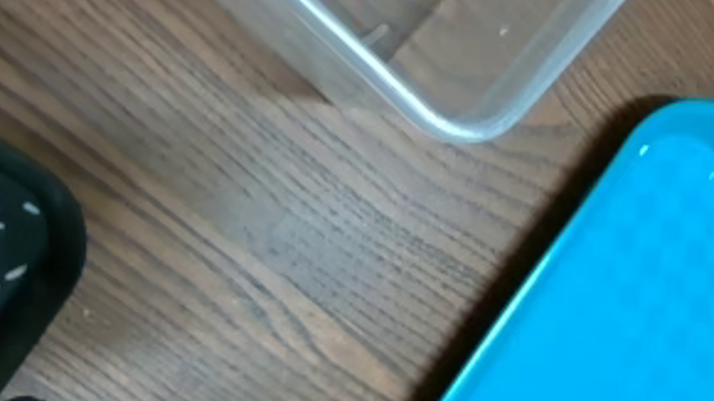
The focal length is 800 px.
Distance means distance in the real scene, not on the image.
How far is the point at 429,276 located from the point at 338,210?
1.75 inches

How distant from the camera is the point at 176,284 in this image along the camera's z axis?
0.273 meters

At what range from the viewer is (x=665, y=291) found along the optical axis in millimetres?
339

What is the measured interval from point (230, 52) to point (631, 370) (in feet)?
0.693

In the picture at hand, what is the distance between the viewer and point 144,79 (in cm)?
26.5

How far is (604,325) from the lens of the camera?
12.99 inches

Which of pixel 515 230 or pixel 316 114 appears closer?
pixel 316 114

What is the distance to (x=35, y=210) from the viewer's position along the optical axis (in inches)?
9.97

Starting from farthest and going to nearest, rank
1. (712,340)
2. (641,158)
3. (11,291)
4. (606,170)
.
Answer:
(712,340), (641,158), (606,170), (11,291)

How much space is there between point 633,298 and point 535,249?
5.4 centimetres

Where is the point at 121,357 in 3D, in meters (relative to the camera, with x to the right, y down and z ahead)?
(-0.075, 0.050, 0.269)

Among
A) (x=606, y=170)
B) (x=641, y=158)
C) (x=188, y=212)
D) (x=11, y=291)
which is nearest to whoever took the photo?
(x=11, y=291)

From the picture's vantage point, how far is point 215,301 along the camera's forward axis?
0.278 meters

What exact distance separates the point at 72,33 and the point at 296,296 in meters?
0.113

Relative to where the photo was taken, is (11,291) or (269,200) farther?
(269,200)

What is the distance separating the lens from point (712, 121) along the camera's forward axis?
0.326 metres

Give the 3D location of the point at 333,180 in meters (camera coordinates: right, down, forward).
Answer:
(-0.008, -0.007, 0.288)

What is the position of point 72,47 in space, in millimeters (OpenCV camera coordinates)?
(-88, -48, 257)

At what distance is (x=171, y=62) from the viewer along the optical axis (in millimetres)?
267

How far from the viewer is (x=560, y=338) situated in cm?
32.3

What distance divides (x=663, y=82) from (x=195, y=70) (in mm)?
196

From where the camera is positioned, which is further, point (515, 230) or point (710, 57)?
point (710, 57)

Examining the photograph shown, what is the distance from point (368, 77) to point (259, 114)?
0.296ft
